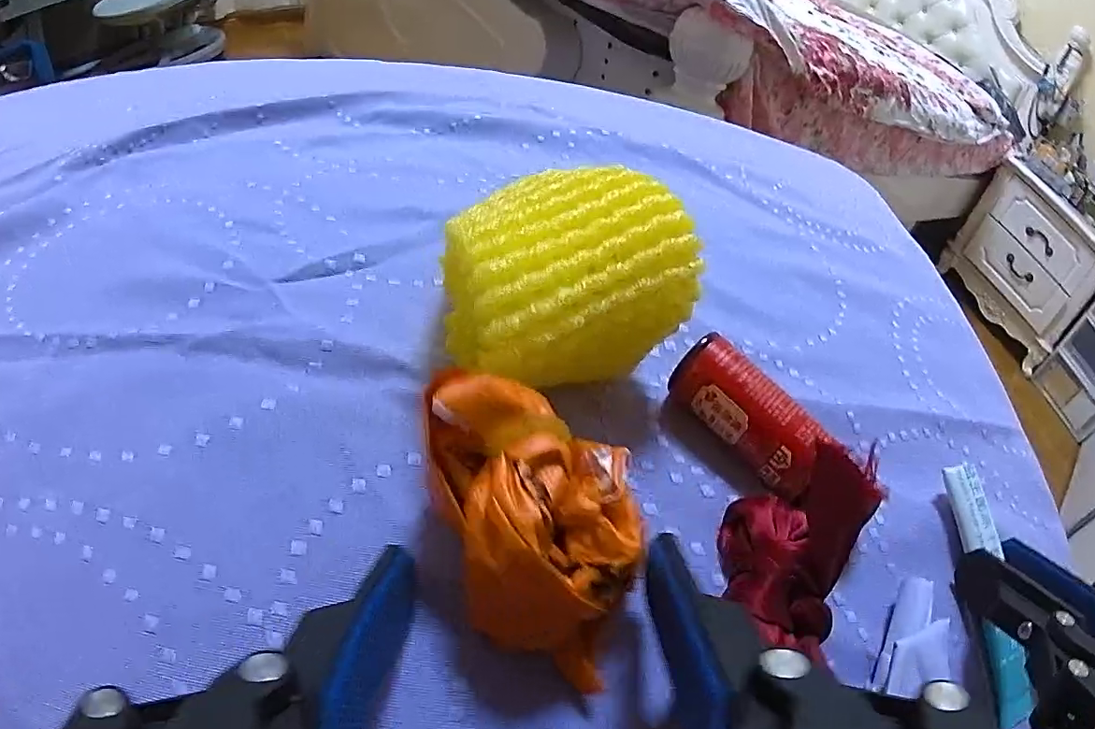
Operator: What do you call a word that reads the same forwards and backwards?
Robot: A palindrome
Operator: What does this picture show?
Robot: It shows a gripper's view of a few colourful odds and ends on a cloth-covered table in a bedroom.
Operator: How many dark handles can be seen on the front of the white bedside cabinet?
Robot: Two dark handles can be seen on the cabinet.
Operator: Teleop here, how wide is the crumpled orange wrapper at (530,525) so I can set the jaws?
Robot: 3.5 cm
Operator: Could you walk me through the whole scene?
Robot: A table covered with a lilac cloth holds a ribbed yellow foam piece, a crumpled orange wrapper, a red cylinder, a dark red piece of fabric and some small packets. Black and blue gripper parts reach in from the bottom edge. Behind the table are a bed with red and white floral bedding and a white cabinet.
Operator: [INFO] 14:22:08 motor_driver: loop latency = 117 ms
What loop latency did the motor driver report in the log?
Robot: The log reports a loop latency of 117 ms.
